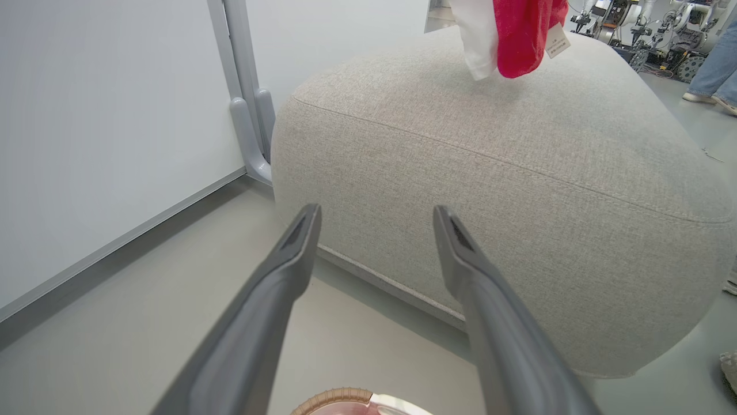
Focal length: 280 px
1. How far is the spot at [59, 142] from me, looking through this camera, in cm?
About 35.5 centimetres.
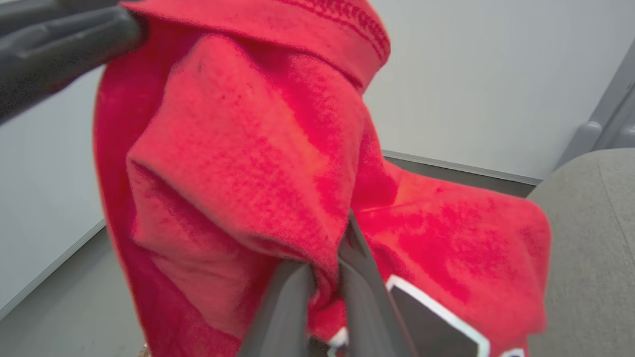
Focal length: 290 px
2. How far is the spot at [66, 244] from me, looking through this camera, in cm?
About 55.3 centimetres.
